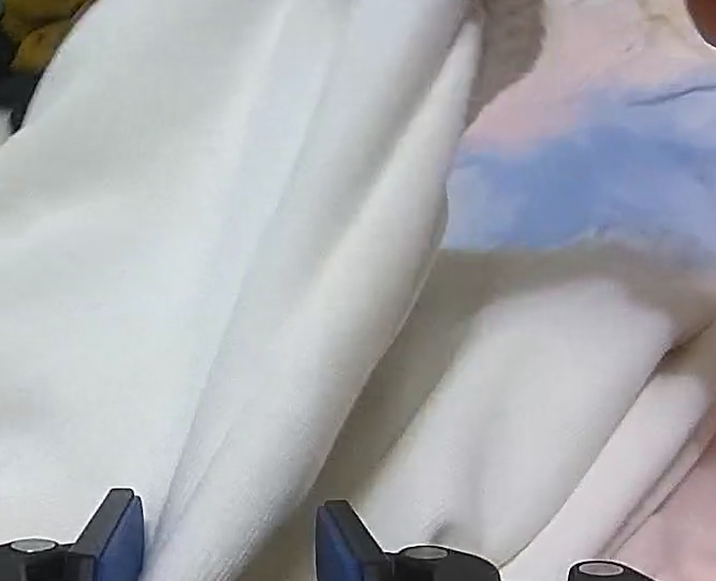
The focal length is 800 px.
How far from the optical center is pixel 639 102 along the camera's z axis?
637mm

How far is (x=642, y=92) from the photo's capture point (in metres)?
0.650

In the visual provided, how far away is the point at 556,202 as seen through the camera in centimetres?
50.0

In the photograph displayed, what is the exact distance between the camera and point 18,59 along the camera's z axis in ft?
3.926

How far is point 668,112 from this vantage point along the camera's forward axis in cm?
61.1

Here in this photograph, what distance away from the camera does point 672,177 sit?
20.30 inches

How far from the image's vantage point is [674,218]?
0.467 m

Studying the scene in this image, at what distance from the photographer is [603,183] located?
1.694 feet

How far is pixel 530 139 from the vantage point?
0.581 meters
